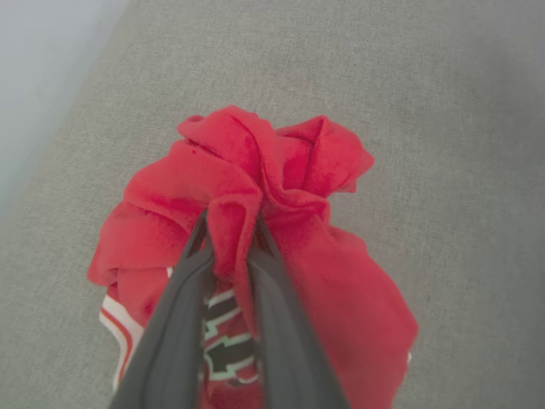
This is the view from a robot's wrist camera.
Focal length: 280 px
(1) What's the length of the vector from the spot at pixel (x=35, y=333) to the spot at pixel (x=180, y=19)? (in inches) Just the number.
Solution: 13.6
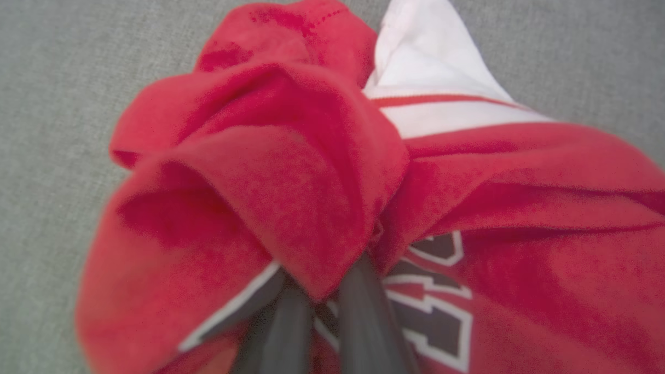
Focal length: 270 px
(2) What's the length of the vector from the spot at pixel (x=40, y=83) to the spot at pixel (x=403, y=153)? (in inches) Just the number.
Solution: 6.9
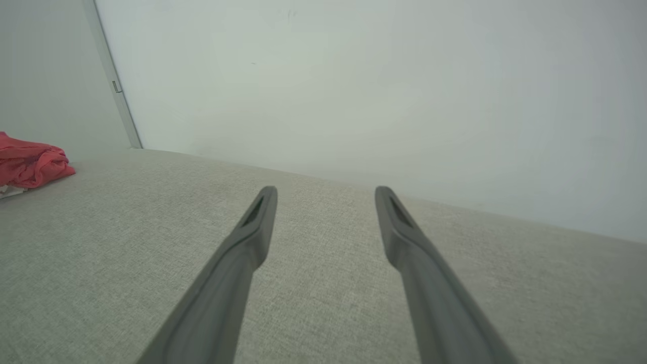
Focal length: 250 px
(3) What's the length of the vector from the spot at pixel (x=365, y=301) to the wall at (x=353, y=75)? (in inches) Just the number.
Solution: 16.6
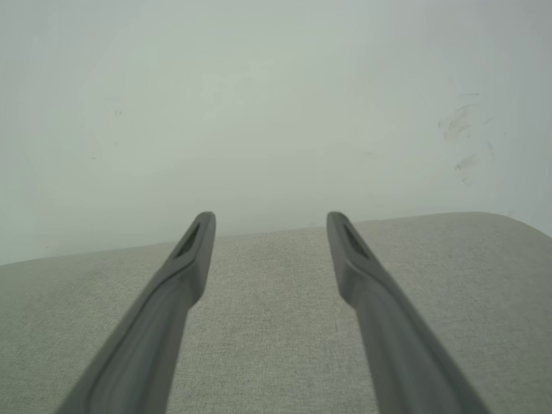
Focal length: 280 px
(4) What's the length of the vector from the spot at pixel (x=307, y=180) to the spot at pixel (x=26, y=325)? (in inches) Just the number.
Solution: 21.9
